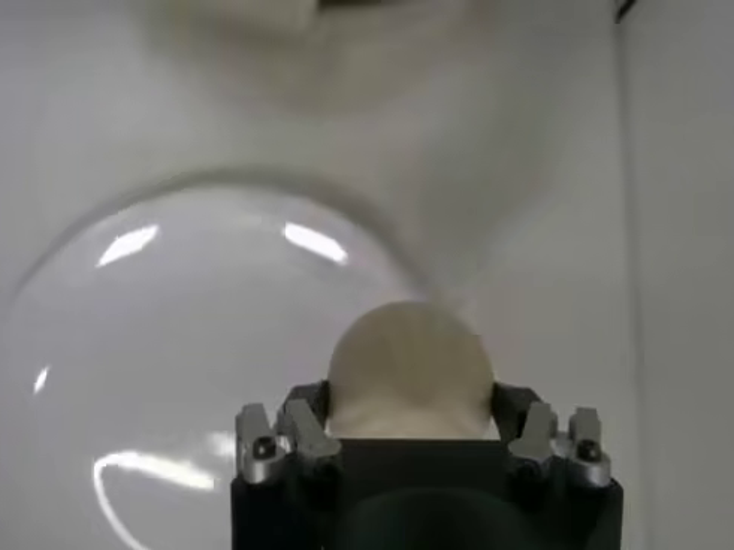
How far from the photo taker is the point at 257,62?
14.80 inches

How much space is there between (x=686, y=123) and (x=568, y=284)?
143mm

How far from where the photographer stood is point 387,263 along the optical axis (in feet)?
1.183

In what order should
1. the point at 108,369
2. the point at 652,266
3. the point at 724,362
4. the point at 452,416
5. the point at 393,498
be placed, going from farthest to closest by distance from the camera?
the point at 652,266 > the point at 108,369 > the point at 724,362 > the point at 452,416 > the point at 393,498

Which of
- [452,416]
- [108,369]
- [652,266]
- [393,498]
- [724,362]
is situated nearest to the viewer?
[393,498]

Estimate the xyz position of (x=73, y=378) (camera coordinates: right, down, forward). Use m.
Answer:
(-0.198, 0.070, 0.337)

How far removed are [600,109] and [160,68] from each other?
0.352 metres

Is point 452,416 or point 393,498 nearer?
point 393,498

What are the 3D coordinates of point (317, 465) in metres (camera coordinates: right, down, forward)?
(-0.015, 0.057, 0.146)

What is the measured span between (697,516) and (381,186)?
12.74 inches

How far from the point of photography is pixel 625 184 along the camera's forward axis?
0.399 meters

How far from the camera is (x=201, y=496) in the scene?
1.117ft

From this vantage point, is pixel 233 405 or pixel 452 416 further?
pixel 233 405

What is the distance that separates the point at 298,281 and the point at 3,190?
21.4 centimetres

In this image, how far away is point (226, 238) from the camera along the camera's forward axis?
351 mm

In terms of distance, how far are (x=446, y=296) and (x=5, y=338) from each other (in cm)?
30.1

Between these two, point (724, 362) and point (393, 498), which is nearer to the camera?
point (393, 498)

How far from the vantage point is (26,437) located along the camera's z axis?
0.328m

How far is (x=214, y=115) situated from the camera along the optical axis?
0.369m

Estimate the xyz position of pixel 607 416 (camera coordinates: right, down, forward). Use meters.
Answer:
(0.190, 0.112, 0.377)

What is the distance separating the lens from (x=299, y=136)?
0.373m

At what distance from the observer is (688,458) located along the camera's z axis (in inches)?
13.15

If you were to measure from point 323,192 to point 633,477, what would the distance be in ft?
1.079
